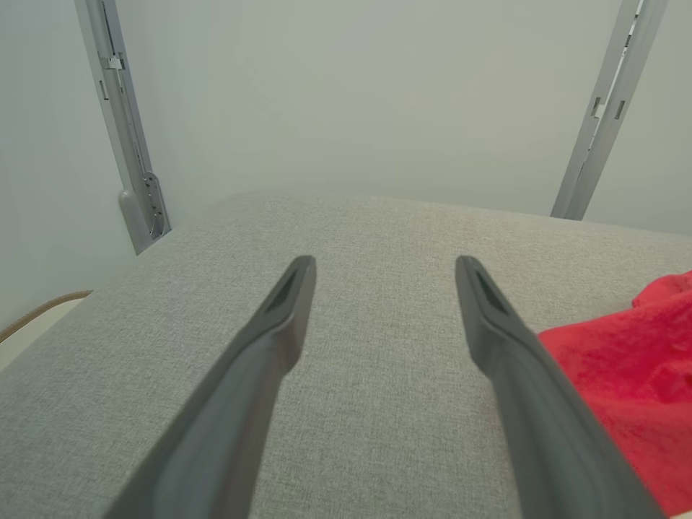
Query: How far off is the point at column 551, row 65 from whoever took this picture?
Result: 60.3 cm.
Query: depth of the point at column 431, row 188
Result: 77.0 cm.
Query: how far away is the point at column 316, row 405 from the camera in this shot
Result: 22.3 cm.
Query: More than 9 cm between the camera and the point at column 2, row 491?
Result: Yes.
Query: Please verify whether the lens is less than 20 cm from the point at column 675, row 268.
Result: No.
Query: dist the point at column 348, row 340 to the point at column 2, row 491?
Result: 20.9 cm.
